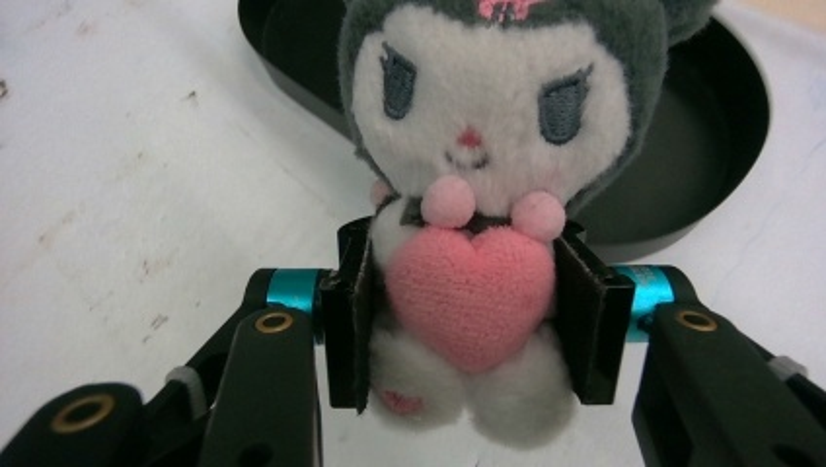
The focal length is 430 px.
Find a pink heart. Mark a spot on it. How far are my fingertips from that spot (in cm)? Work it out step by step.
Where the fingertips would meet: pixel (446, 257), depth ≈ 11.2 cm
Pink heart: pixel (468, 287), depth ≈ 7.4 cm
Forward = object depth − fingertip depth = 7.4 − 11.2 = -3.8 cm
Right of the fingertips ≈ 0.1 cm
Down from the fingertips ≈ 0.3 cm
Total distance = √(forward² + right² + down²) = √((-3.8)² + 0.1² + 0.3²) = 3.8 cm
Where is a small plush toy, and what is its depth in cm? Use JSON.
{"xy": [499, 90], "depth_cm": 6.9}
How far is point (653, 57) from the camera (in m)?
0.07
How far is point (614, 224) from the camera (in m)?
0.20
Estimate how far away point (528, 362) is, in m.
0.08
